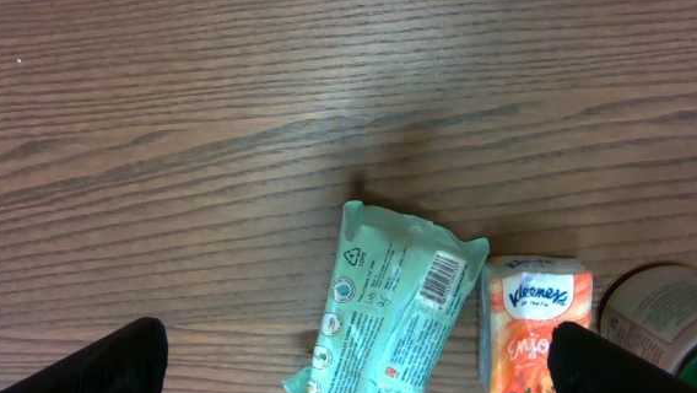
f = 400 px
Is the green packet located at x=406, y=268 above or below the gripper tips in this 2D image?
The green packet located at x=406, y=268 appears above the gripper tips in the 2D image.
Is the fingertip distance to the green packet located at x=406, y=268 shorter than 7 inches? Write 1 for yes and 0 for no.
1
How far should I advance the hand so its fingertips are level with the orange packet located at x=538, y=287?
It's 8.8 centimetres.
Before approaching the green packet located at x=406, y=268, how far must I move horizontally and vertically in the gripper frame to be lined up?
The in-plane displacement from the gripper axis to the green packet located at x=406, y=268 amounts to 2.3 centimetres to the right and 4.8 centimetres down.
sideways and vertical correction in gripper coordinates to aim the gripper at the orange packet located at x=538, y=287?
It's 8.7 centimetres to the right and 5.2 centimetres down in the gripper's frame.
